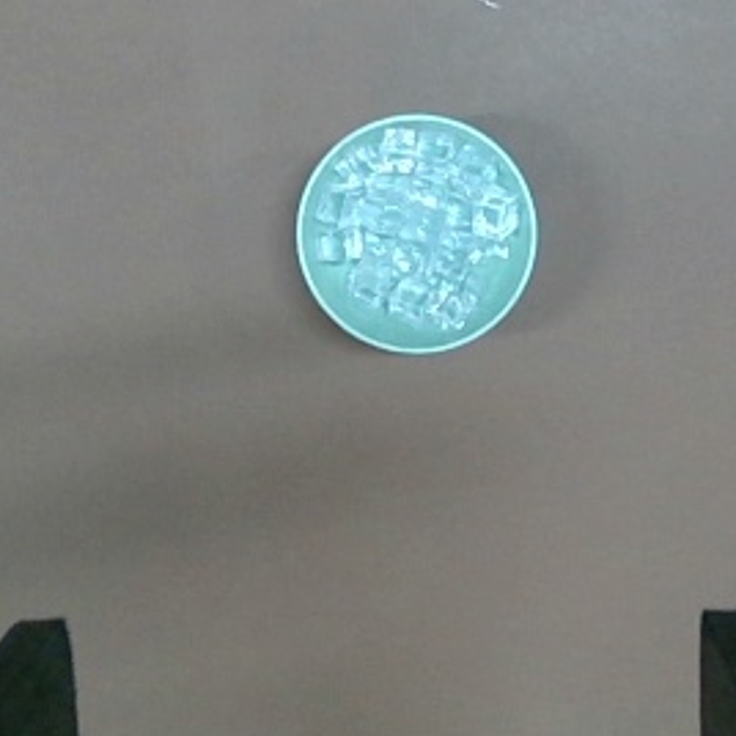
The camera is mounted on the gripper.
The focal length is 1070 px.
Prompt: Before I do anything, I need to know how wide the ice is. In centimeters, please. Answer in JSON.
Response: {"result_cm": 10.5}

